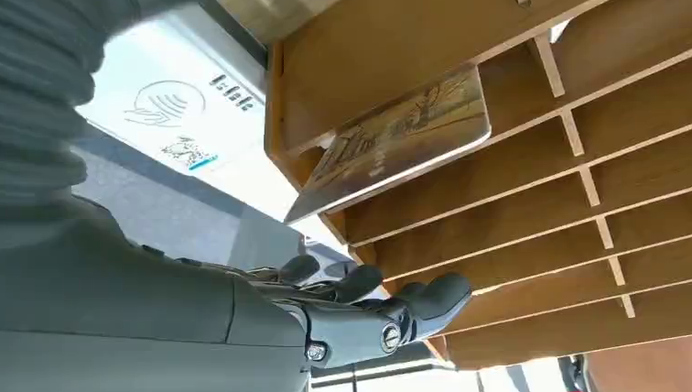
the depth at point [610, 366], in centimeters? 50.3 cm.
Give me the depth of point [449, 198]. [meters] 0.162 m.
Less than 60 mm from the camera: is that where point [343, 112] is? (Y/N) N.
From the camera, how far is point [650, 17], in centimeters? 12.3 cm.
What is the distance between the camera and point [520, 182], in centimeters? 14.9 cm.
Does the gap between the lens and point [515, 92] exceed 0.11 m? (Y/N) Y.
